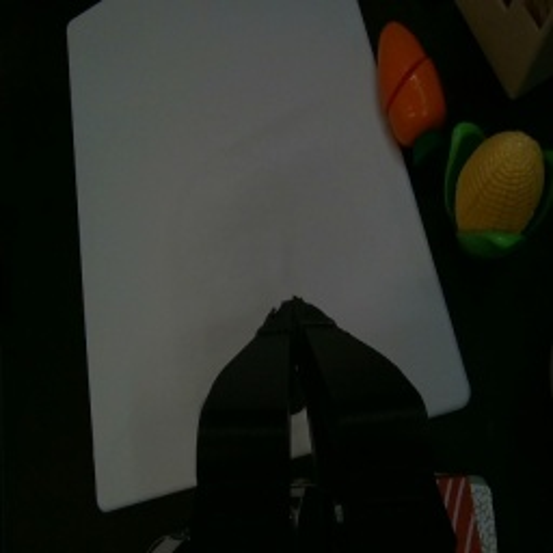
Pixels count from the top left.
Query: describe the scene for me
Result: A black gripper points over a white board lying on a dark surface. To the right of the board are a toy carrot and a toy ear of corn, with part of a tan object in the top corner. The image is quite dim, and a red striped item shows at the bottom right.
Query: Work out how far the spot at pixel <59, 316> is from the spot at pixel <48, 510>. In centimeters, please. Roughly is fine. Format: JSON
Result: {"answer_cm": 12}
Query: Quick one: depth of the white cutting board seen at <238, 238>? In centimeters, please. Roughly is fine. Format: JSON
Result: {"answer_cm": 27}
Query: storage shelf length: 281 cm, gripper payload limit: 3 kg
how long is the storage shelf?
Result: 281 cm
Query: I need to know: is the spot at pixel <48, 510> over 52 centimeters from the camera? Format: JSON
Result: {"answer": false}
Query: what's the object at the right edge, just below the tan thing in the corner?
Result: It's a toy ear of corn with green husks.
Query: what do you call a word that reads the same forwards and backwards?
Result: It's called a palindrome.
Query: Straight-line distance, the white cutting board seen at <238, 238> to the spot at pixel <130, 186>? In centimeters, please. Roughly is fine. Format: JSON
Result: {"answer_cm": 12}
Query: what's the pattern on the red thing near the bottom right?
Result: White diagonal stripes
